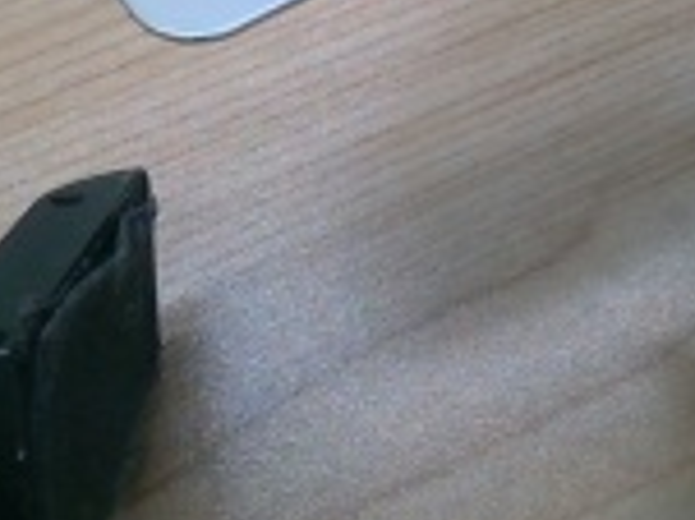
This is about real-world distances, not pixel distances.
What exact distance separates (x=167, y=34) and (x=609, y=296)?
0.064m

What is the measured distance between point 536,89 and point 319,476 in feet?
0.179

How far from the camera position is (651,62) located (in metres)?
0.126

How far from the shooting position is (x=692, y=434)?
0.343 feet

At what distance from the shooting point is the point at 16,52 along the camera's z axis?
4.96 inches

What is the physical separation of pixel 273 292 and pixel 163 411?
1.8 centimetres

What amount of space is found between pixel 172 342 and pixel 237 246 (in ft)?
0.044

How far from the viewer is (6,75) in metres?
0.124

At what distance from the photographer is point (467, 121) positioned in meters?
0.122

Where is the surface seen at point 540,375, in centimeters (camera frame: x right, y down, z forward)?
(2.1, 1.2, 10.8)

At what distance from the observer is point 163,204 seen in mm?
117

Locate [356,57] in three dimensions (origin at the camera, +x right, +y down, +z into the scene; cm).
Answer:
(0.1, -2.6, 12.6)

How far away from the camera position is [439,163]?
0.119 metres

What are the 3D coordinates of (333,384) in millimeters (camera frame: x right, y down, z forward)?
(-1, 13, 107)

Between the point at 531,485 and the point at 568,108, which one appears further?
the point at 568,108

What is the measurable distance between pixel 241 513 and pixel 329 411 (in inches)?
0.53

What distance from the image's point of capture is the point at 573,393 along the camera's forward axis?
0.107 metres

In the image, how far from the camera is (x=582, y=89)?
12.4 cm

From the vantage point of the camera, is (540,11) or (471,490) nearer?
(471,490)

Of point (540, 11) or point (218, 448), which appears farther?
point (540, 11)

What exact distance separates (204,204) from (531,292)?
39 mm
